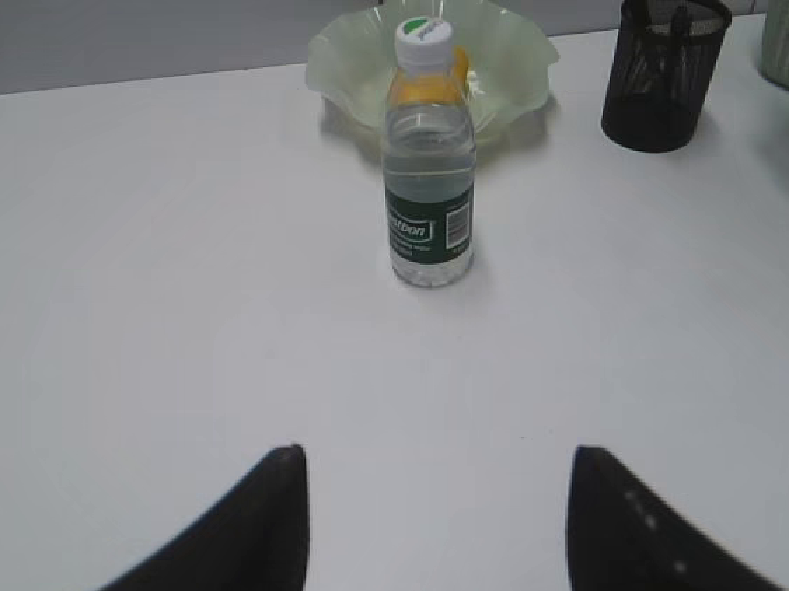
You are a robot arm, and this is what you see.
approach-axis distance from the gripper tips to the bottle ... 12.0 in
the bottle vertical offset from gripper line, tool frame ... Up 1.0 in
